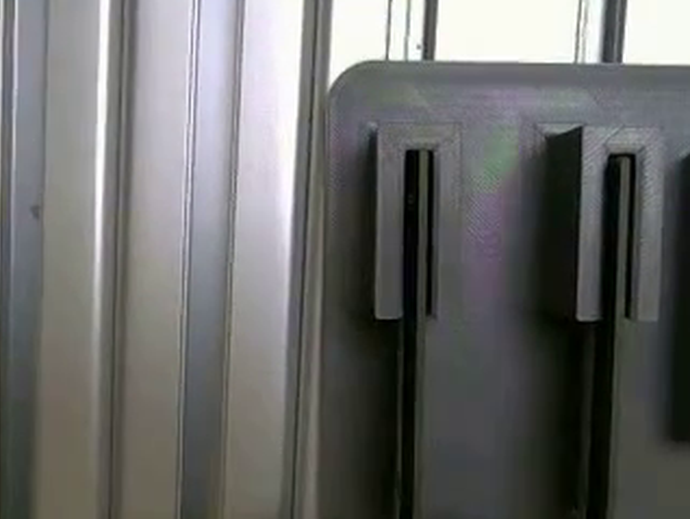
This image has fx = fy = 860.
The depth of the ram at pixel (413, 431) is 16.4 cm.
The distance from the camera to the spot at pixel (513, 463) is 17.5 cm.
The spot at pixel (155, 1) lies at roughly 18.0 cm from the camera.
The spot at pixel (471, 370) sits 17.5 cm from the camera.
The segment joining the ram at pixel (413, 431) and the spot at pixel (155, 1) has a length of 10.3 cm.
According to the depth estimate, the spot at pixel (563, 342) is 17.5 cm from the camera.
